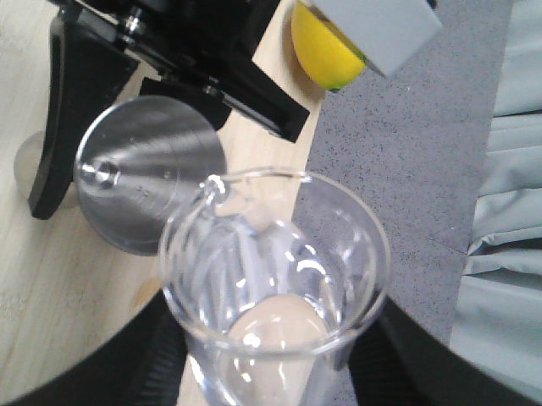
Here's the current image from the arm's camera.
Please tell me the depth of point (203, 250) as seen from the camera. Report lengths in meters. Maybe 0.109 meters.
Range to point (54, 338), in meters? It's 0.245 meters away.
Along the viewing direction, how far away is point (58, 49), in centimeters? Close to 13.6 centimeters.
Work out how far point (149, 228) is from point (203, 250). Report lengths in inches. Estimated: 1.3 inches.
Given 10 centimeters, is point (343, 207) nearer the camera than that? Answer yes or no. No.
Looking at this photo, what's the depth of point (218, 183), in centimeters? I'd say 11.9 centimeters.
